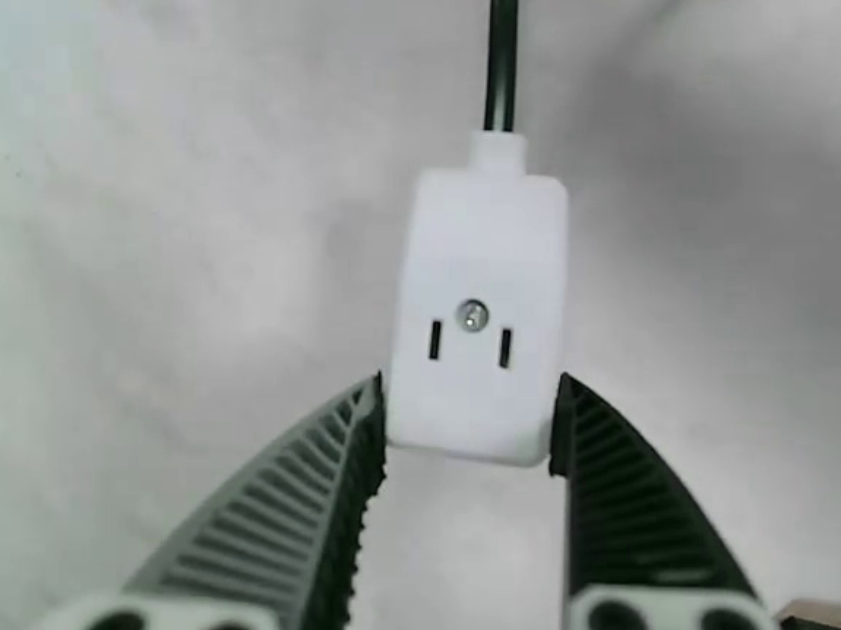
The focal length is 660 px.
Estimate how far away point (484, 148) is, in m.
0.111
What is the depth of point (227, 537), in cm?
8.5
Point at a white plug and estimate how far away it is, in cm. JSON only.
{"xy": [474, 376], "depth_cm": 10.8}
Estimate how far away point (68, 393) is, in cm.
19.0
